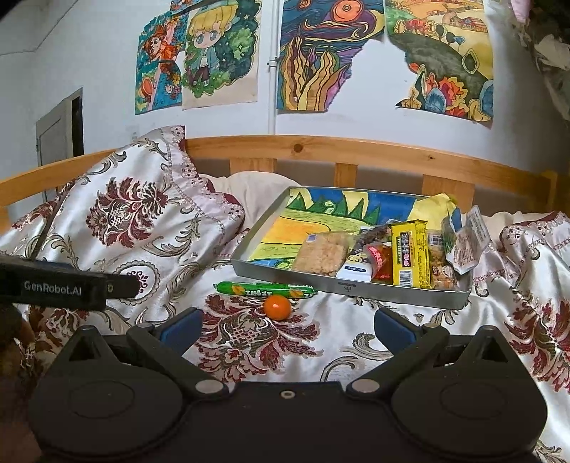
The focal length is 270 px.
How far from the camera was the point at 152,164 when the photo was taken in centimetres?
50.1

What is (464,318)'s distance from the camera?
268 millimetres

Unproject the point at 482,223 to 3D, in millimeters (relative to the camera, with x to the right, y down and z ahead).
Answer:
(267, -30, 294)

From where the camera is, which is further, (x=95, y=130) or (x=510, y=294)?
(x=95, y=130)

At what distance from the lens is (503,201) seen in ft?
1.405

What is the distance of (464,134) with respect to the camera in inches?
18.24

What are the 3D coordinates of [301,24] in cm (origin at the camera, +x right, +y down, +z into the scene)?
(3.2, -54.4, 48.6)

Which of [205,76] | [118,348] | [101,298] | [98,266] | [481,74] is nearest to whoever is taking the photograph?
[118,348]

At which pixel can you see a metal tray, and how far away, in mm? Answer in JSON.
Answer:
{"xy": [345, 285], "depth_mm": 337}

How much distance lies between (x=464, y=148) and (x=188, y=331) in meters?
0.629

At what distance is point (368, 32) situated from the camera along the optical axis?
1.467 feet

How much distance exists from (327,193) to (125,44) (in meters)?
0.991

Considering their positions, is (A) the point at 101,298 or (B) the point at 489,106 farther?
(B) the point at 489,106

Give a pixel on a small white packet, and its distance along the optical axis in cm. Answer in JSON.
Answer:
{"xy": [356, 268], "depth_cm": 34.2}

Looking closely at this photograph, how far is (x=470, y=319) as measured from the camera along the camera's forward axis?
26.4 cm

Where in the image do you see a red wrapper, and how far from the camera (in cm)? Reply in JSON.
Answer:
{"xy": [379, 258], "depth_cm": 32.4}

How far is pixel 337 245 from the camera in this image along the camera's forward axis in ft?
1.314

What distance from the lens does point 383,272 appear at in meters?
0.330

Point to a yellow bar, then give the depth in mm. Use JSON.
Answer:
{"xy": [409, 256], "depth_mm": 326}

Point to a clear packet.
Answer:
[467,245]

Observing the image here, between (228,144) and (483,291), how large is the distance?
614mm

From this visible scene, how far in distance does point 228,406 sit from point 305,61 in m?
0.676

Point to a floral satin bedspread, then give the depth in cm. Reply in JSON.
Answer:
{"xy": [135, 221], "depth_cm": 44.3}
